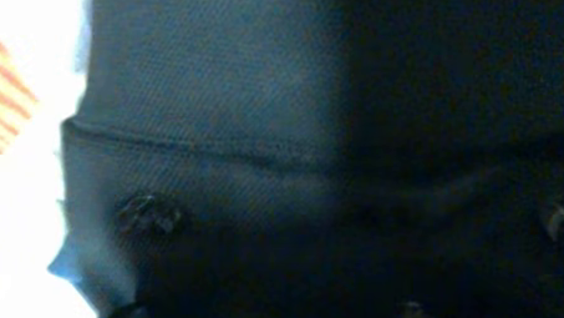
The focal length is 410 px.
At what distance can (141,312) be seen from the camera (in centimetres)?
8.6

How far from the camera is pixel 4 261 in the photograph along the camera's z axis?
0.17 m

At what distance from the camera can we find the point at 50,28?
163 mm

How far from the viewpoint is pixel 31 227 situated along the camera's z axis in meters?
0.17

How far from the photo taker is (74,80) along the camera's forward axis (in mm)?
161

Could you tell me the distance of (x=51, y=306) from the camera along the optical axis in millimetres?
167

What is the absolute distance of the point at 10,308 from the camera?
171 mm
